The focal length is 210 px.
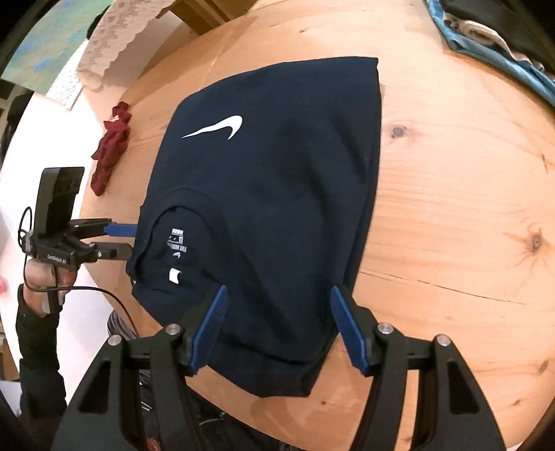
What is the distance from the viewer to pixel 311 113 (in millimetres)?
169

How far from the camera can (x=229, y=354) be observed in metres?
0.183

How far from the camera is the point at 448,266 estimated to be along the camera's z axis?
12.4cm

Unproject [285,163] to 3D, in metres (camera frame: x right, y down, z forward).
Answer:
(0.008, -0.062, 0.181)

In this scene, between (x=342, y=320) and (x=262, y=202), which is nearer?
(x=342, y=320)

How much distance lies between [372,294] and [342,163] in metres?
0.106

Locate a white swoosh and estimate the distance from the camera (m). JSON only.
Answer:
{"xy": [232, 123], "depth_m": 0.215}

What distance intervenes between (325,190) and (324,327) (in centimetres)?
10.6

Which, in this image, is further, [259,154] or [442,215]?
[259,154]

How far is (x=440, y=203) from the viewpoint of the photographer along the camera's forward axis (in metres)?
0.131

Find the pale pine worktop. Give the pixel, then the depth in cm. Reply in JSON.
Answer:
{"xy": [450, 208], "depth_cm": 12.7}

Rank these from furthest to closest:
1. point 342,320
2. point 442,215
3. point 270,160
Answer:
point 270,160, point 442,215, point 342,320

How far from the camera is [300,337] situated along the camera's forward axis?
15.4 cm

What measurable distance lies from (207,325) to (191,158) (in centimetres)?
21.5

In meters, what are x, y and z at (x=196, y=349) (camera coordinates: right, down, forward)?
(-0.030, 0.043, 0.068)

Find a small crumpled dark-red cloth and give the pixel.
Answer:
[111, 145]

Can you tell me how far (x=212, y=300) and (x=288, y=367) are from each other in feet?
0.353

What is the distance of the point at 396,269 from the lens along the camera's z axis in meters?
0.144

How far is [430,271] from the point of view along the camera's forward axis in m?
0.131

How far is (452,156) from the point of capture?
12.7 cm
